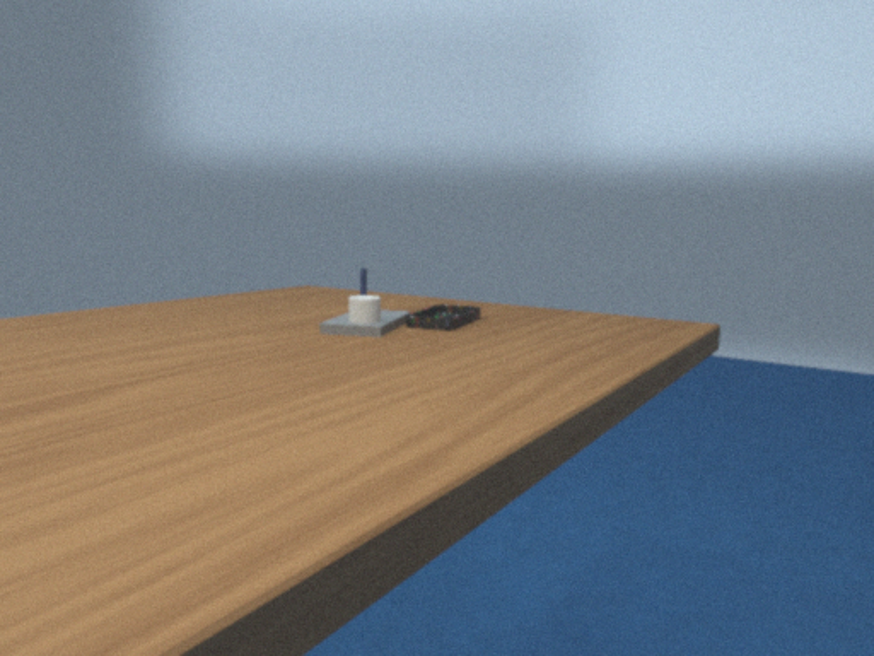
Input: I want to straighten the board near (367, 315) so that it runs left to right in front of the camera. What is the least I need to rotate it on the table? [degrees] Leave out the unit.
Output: 76
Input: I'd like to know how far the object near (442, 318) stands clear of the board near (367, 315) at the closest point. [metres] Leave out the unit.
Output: 0.005
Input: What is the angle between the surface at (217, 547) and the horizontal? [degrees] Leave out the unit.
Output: 0
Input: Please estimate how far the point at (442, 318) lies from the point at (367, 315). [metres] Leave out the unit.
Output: 0.075
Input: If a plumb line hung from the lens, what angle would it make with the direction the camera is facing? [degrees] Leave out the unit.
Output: 80
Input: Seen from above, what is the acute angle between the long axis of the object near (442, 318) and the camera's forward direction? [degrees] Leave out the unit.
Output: 21
